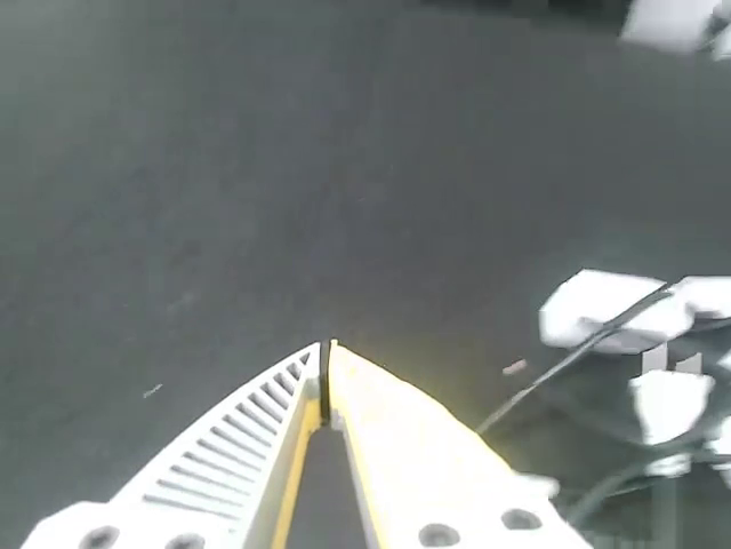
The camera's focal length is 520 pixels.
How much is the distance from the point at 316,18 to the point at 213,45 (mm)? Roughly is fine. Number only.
79
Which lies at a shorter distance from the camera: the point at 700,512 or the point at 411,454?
point at 411,454
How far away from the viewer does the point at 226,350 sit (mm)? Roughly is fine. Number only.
236
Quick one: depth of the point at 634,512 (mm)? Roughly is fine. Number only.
209
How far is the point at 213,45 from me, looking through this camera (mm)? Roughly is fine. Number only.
360
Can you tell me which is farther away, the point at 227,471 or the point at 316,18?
point at 316,18
